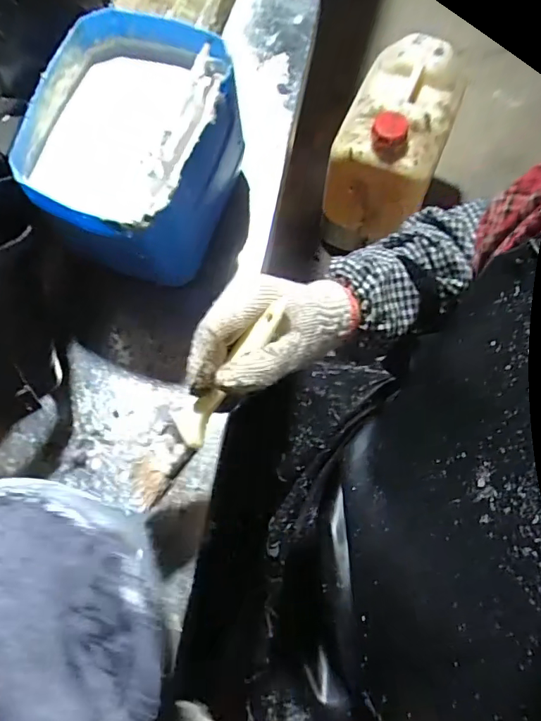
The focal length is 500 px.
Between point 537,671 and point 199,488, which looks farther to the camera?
point 199,488

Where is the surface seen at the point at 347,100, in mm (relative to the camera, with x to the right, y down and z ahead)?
(228, -771, 1476)

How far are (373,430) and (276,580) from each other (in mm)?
314

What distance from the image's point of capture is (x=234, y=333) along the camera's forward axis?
0.33 meters

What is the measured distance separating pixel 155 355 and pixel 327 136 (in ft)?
4.17

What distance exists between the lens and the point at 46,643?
0.33m

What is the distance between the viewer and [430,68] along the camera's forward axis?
1051mm

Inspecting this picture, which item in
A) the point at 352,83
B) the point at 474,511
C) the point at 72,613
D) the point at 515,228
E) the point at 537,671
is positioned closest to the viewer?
the point at 537,671

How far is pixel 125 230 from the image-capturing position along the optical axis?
362 millimetres

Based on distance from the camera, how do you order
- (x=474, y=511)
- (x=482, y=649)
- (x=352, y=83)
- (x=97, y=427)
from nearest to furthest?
(x=482, y=649) → (x=474, y=511) → (x=97, y=427) → (x=352, y=83)

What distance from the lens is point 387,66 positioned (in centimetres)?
105.7

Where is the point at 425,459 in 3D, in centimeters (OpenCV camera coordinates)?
(10.2, 6.5, 32.9)

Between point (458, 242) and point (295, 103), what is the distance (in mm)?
278

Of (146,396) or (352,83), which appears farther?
(352,83)

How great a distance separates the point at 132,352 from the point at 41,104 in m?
0.21

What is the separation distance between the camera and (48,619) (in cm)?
33.2

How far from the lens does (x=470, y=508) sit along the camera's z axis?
0.931 feet

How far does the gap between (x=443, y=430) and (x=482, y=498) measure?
55 millimetres

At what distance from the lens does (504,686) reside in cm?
23.0

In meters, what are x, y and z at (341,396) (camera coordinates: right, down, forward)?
(0.091, 0.046, 0.636)

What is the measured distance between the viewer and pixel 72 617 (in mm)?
330

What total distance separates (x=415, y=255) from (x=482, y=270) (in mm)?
54
